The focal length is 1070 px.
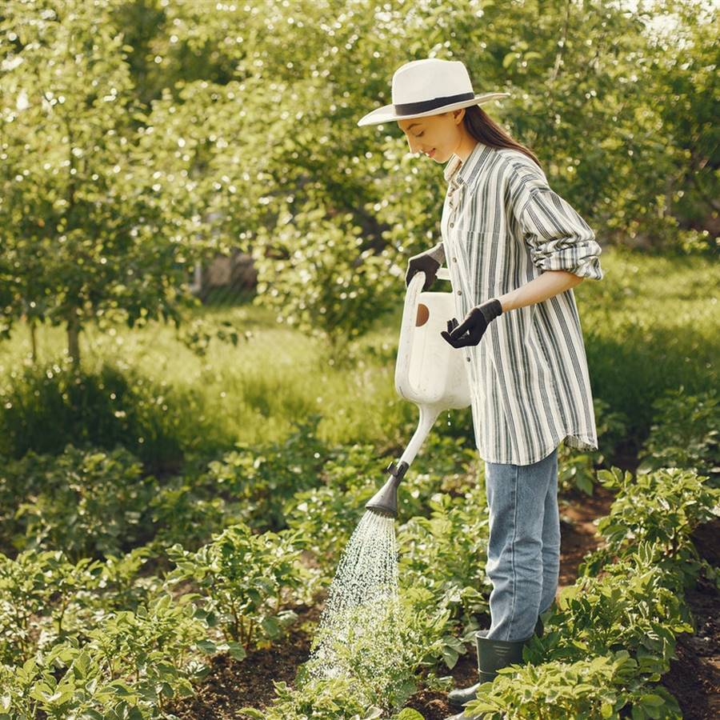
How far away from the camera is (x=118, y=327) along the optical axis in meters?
6.22

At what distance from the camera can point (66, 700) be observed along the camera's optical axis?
2.42m

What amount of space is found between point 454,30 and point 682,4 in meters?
1.25

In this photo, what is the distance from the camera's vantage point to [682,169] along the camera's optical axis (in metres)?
5.80

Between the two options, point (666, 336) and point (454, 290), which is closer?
point (454, 290)

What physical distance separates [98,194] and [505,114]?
2.14 meters

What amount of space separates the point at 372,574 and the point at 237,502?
155 cm

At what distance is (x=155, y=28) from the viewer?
1191cm

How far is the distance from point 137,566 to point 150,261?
2.18m

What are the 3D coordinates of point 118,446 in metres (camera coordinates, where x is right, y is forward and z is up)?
(-1.11, 4.92, -0.40)

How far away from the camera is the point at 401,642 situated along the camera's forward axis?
282cm

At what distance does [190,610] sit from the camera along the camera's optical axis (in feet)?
10.1

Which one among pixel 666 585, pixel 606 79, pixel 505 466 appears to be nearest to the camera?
pixel 505 466

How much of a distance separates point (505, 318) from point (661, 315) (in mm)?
4719

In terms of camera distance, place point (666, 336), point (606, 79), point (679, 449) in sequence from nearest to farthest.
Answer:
point (679, 449) → point (606, 79) → point (666, 336)

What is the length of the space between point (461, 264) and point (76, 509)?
7.91 ft

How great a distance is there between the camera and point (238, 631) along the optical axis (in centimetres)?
327

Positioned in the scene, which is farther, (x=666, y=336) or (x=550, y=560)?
(x=666, y=336)

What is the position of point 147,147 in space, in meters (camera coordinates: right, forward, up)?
(-1.15, 5.83, 1.15)

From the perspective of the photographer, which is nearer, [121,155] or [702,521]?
[702,521]

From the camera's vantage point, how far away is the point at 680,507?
3154mm

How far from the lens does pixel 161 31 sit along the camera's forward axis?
11.9 m

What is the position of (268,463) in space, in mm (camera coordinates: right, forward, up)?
(-370, 4332, -418)
